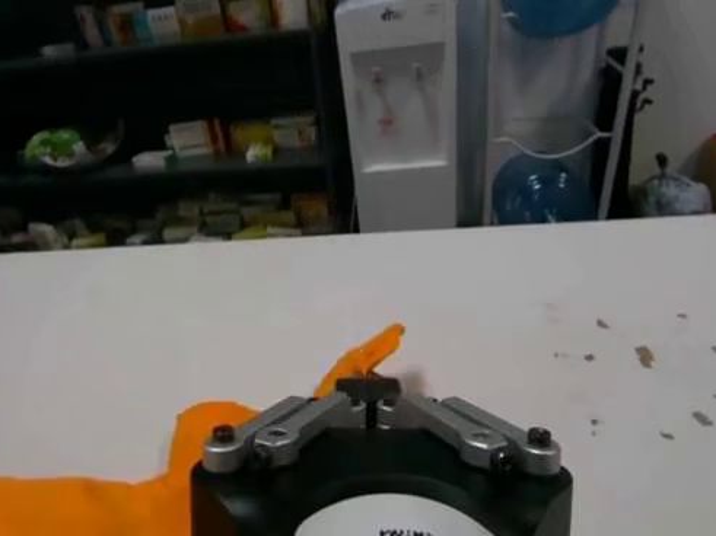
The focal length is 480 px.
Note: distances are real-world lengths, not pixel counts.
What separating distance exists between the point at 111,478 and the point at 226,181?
1.68m

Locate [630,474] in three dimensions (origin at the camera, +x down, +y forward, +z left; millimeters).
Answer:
(93, 220, -123)

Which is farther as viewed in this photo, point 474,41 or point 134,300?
point 474,41

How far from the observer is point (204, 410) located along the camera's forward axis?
0.27 metres

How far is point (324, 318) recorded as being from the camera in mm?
334

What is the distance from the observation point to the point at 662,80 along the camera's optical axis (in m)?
1.53

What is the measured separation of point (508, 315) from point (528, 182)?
4.085 feet

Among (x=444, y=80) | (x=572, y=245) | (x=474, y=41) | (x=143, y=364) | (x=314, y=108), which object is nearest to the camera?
(x=143, y=364)

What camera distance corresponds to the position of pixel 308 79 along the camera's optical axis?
1634 millimetres

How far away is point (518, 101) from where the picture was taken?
1591mm

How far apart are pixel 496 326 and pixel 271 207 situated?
5.171 feet

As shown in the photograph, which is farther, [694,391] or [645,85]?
[645,85]

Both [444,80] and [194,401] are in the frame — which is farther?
[444,80]

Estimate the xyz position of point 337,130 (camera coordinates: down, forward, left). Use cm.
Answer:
(-46.6, 163.8, 7.1)

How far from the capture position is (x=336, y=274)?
0.38 m

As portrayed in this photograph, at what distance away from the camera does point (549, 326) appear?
304 millimetres

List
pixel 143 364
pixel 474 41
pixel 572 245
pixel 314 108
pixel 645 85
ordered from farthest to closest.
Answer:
pixel 314 108, pixel 474 41, pixel 645 85, pixel 572 245, pixel 143 364

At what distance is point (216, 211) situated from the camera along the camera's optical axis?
181.6cm

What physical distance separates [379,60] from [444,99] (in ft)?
0.65

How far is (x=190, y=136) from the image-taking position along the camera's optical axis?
164.5 cm

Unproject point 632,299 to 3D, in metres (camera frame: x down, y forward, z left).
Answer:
(0.020, 0.316, -0.176)

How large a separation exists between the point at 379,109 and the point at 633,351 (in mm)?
1143

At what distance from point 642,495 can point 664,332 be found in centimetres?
11.4
